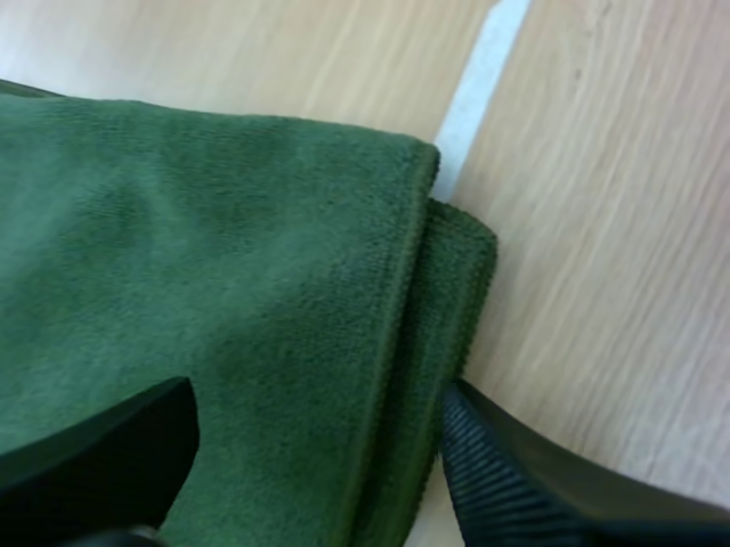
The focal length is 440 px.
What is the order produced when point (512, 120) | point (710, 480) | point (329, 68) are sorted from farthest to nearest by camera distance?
point (329, 68) → point (512, 120) → point (710, 480)

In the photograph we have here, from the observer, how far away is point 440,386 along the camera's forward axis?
13.2cm

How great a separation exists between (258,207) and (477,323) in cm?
8.1

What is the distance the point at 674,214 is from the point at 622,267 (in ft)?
0.068

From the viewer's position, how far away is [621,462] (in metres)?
0.122

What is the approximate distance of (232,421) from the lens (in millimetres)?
139

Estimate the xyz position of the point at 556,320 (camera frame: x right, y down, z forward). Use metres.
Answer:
(0.056, 0.013, 0.132)

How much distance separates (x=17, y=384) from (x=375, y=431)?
136 millimetres

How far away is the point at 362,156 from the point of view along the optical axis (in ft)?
0.447

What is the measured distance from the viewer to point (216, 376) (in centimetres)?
14.2

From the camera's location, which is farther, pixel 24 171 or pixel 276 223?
pixel 24 171

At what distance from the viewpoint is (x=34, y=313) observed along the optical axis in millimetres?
168

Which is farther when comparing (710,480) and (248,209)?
(248,209)

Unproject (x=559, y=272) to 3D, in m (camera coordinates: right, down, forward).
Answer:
(0.057, -0.001, 0.133)

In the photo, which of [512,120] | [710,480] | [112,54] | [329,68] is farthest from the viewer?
[112,54]

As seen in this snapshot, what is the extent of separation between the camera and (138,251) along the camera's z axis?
16.0 centimetres

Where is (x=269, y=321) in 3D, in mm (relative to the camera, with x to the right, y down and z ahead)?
(-31, 14, 138)

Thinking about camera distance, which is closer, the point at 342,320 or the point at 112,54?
the point at 342,320

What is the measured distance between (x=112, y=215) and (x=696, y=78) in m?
0.199

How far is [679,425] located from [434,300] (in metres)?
0.075

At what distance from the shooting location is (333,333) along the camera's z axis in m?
0.134

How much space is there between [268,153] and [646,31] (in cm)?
12.4

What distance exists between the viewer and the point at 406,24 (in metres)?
0.160
